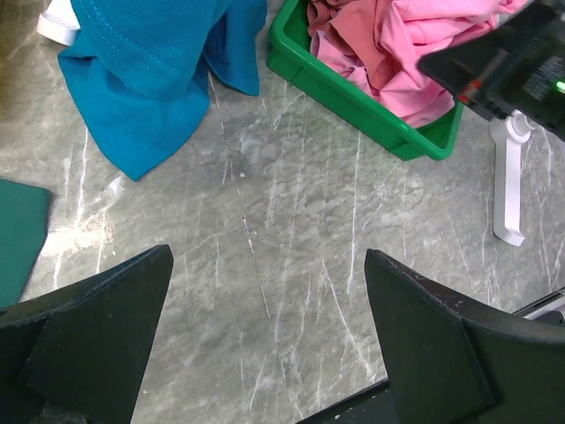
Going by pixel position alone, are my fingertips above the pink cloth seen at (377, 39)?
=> No.
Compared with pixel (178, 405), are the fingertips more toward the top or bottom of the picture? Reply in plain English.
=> The fingertips are closer to the top edge than pixel (178, 405).
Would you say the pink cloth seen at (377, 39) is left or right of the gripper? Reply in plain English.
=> Right, I think.
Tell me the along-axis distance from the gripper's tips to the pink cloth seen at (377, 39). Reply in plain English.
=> 0.303 metres more.
